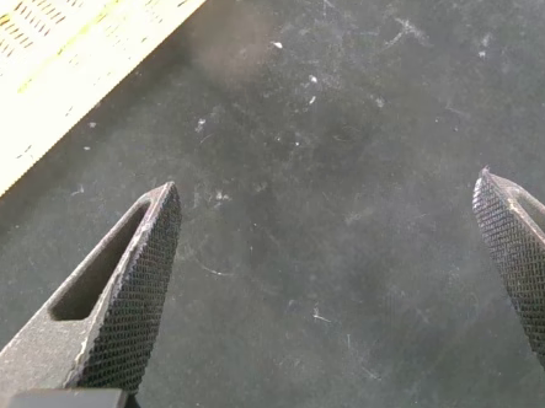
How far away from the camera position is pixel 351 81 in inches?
11.13

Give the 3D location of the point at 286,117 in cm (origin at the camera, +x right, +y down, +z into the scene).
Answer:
(1.0, -6.1, 28.2)

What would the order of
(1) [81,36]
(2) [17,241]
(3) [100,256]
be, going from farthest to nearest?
(2) [17,241] → (1) [81,36] → (3) [100,256]

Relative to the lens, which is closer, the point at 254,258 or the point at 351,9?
the point at 254,258

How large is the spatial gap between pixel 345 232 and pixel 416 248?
0.049m

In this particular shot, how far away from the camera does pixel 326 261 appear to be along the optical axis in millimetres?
264

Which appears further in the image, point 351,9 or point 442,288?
point 351,9

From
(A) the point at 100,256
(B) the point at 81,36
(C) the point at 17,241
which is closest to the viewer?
(A) the point at 100,256

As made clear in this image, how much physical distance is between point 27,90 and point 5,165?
2.38 inches

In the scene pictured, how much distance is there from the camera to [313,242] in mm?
267

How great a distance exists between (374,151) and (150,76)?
170mm

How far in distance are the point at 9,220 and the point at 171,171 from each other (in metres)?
0.117

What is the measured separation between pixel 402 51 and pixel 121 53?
7.83 inches

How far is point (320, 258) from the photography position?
26.5cm

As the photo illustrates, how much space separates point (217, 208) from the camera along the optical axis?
0.902ft

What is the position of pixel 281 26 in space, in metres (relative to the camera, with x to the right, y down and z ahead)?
(0.007, -0.132, 0.294)

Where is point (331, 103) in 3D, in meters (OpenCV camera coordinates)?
(0.042, -0.071, 0.281)

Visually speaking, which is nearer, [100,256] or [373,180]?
[100,256]

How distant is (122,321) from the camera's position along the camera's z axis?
8.1 cm

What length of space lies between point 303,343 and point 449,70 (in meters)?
0.217

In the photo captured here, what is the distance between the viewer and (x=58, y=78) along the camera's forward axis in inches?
9.92

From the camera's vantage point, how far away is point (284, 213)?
27.1 cm

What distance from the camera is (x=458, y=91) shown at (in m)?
0.276
